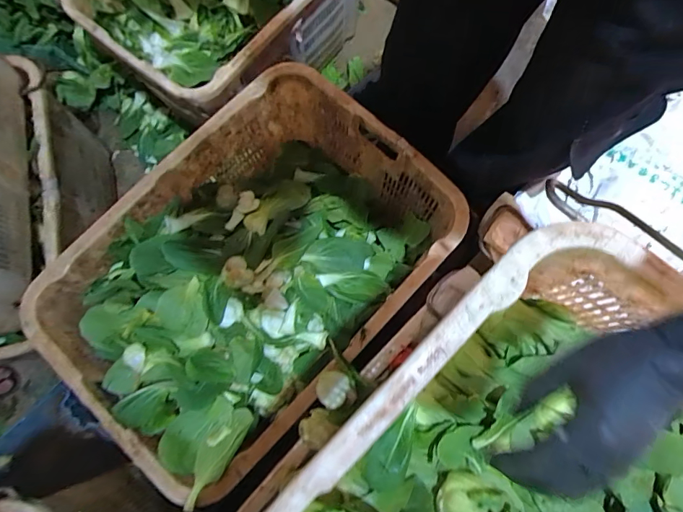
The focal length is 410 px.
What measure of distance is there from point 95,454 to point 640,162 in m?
1.582

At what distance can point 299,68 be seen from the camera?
2.560 feet

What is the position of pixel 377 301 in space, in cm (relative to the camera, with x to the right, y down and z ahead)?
(6.8, 8.7, 77.4)

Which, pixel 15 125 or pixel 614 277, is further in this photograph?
pixel 15 125

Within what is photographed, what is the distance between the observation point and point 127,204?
0.761 metres

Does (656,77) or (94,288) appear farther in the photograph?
(94,288)

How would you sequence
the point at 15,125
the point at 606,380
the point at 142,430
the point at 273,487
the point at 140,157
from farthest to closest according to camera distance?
1. the point at 140,157
2. the point at 15,125
3. the point at 142,430
4. the point at 273,487
5. the point at 606,380

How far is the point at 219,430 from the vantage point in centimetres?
71.1

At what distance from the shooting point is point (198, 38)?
1.094m

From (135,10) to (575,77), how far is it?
3.764ft

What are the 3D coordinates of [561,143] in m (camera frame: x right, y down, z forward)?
(0.296, -0.151, 0.542)

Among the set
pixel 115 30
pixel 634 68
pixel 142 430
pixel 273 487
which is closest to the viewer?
pixel 634 68

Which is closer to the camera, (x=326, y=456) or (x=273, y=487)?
(x=326, y=456)

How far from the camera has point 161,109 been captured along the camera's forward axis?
1463 mm

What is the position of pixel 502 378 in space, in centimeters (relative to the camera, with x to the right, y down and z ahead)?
(19.0, 14.5, 47.5)

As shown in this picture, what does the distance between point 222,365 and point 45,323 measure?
333 millimetres

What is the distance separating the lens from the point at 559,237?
1.111ft

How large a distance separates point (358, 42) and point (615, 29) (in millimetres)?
1158

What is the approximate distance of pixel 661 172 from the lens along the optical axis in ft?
2.357

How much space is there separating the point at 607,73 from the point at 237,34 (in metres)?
0.902

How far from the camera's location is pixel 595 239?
33.9cm

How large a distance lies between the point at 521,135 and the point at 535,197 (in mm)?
133

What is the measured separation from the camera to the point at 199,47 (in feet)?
3.552
